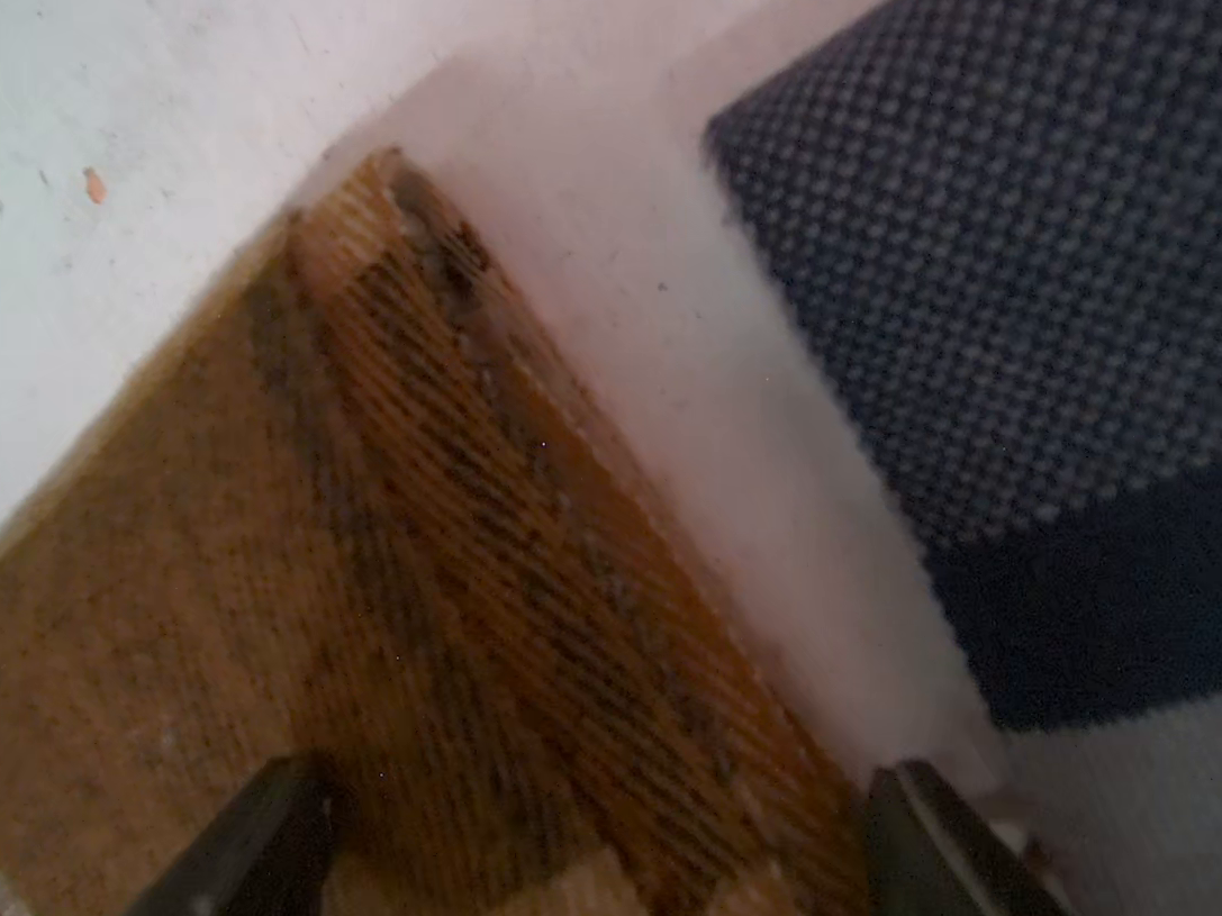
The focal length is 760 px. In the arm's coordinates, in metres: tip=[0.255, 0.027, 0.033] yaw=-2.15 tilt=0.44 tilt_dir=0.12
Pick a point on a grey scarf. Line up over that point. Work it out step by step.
Grey scarf: at (1087, 227)
Spot straight below the gripper: (620, 807)
Gap right in the image: about 0.046 m
Gap up in the image: about 0.066 m
Image right, in the arm's axes = (cos(yaw), sin(yaw)) = (cos(-2.15), sin(-2.15)) = (-0.547, -0.837)
Image up, in the arm's axes = (-sin(yaw), cos(yaw)) = (0.837, -0.547)
Move = gap right * image right + gap up * image up = 0.046 * (-0.547, -0.837) + 0.066 * (0.837, -0.547) = (0.030, -0.075) m
New position = tip + move = (0.255, 0.027) + (0.030, -0.075) = (0.285, -0.048) m
Distance to move = sqrt(0.030^2 + (-0.075)^2) = 0.081 m
Lined up to begin with (within 0.02 m)? 0.081 >= 0.02, so no
